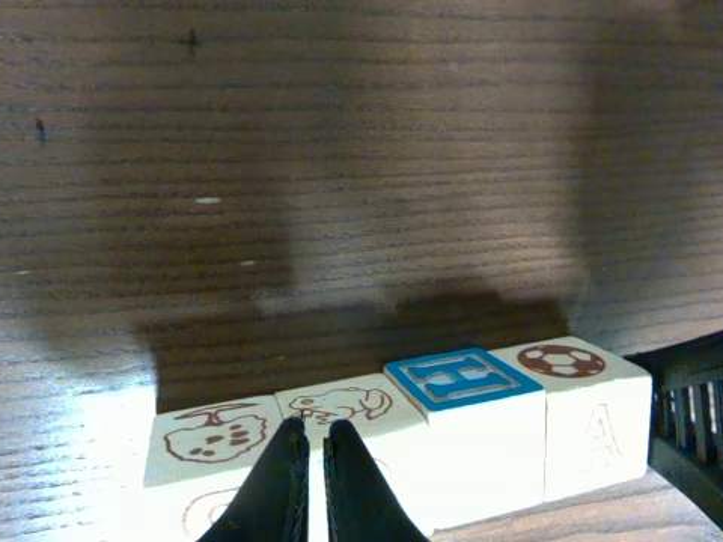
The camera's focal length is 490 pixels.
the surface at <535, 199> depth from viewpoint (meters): 0.142
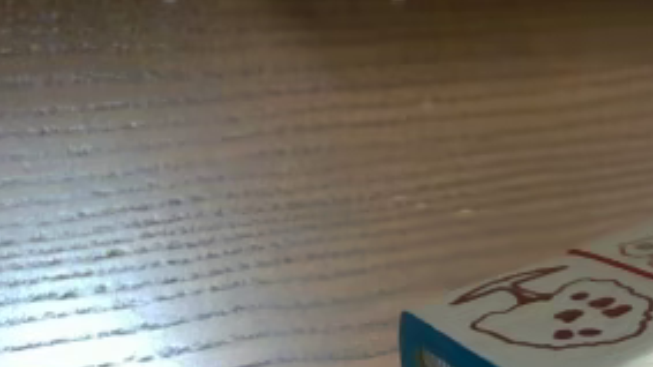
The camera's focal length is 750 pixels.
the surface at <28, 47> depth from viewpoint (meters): 0.151
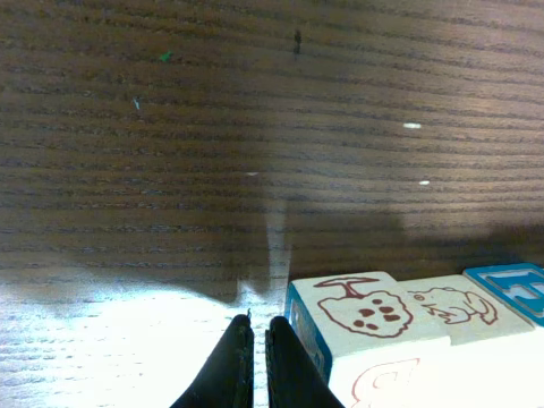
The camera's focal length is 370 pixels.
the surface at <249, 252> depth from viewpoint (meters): 0.099
